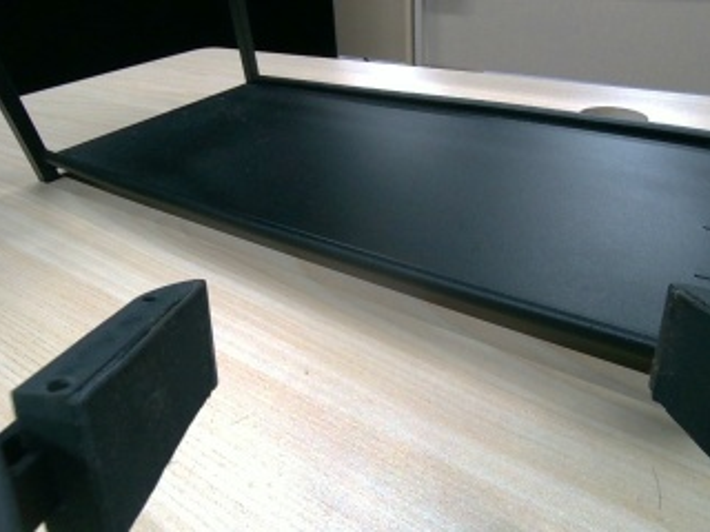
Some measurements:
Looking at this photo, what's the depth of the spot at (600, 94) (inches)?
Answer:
20.9 in
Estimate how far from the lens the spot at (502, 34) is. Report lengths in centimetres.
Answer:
141.3 cm
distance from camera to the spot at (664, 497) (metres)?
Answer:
0.162 m
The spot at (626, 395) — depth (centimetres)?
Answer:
19.8 cm
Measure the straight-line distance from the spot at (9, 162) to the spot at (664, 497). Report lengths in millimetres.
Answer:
552 mm
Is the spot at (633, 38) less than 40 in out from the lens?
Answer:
no
